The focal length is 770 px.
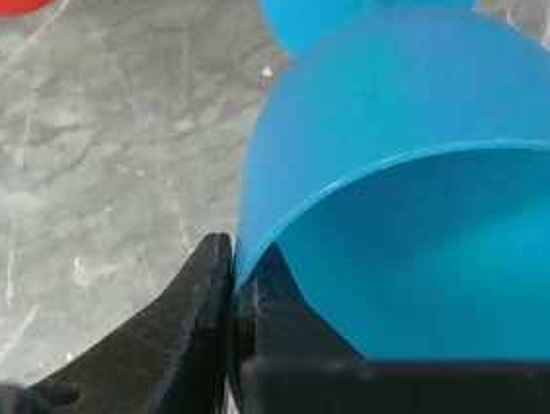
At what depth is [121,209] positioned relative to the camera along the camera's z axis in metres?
0.382

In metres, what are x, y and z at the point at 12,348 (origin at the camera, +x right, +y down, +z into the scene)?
(-0.134, 0.072, 0.395)

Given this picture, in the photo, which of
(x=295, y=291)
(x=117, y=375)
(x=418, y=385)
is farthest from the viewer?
(x=295, y=291)

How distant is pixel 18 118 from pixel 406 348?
260 mm

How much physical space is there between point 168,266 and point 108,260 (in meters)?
0.030

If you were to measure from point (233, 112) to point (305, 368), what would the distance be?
34.4 centimetres

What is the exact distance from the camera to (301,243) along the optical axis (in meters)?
0.179

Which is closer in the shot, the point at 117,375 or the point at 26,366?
the point at 117,375

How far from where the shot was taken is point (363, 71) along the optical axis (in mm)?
136

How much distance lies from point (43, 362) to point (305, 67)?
29.4cm

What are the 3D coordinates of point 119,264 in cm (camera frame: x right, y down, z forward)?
(-7.8, 2.9, 38.8)

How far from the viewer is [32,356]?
0.397m

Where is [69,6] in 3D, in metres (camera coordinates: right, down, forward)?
(-0.098, -0.095, 0.360)

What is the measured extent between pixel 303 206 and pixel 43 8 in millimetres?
287

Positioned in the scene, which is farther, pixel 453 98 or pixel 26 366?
pixel 26 366

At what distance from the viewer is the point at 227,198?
38.3 centimetres

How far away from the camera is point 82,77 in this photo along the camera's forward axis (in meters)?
0.367

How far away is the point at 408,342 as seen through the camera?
0.177 m

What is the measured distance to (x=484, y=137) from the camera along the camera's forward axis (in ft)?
0.357

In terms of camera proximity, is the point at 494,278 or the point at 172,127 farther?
the point at 172,127

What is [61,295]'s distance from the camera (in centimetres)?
39.0

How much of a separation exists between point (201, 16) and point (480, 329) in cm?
23.8

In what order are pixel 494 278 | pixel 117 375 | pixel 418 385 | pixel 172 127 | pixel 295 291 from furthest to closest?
pixel 172 127 → pixel 494 278 → pixel 295 291 → pixel 117 375 → pixel 418 385
